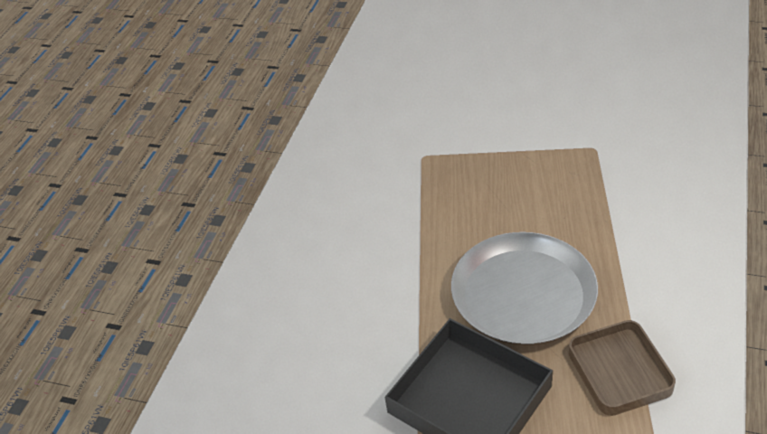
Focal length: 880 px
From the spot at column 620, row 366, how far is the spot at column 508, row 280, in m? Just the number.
0.178

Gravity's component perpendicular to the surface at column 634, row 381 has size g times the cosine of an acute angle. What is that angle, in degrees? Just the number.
0

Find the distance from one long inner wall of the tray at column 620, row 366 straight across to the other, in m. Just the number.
0.085

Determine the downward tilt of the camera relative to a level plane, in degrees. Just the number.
45

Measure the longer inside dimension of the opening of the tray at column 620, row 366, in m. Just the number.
0.097

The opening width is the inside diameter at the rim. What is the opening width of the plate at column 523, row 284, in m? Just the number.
0.176

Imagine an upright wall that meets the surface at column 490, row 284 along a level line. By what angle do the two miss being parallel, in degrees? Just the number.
90

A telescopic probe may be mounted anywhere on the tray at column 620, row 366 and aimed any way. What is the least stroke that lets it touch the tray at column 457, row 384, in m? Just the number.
0.036

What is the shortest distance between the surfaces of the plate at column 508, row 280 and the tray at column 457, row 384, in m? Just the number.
0.008

